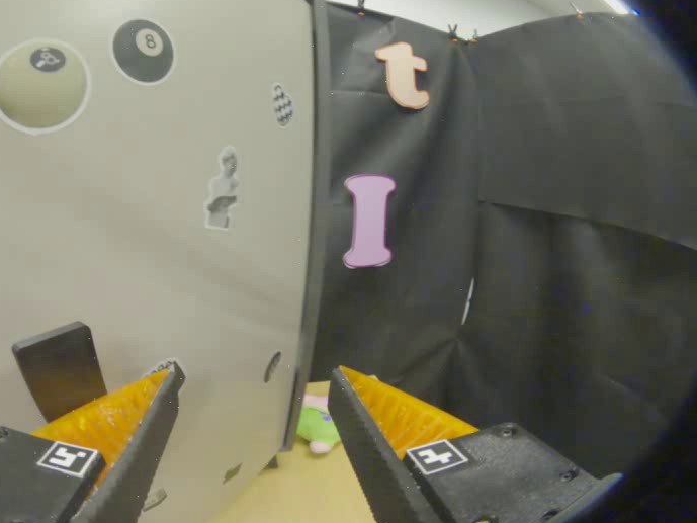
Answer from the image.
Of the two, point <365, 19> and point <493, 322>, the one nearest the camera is point <365, 19>.
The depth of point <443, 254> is 41.8 in.
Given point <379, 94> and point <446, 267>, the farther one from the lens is point <446, 267>.
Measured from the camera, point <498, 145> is 37.7 in away.
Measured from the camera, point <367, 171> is 36.0 in away.
